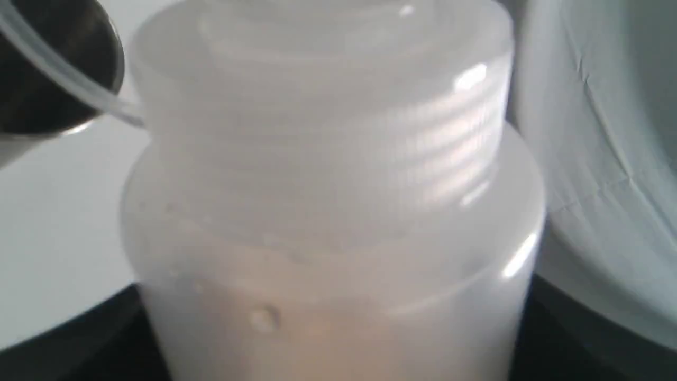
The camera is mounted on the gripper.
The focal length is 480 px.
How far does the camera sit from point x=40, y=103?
about 23.0 cm
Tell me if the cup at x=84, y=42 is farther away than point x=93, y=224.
no
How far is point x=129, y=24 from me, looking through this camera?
about 39.0 cm
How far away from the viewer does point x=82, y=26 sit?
about 22.9 cm
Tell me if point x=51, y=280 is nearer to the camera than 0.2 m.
no
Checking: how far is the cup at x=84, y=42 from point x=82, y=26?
about 0.7 cm
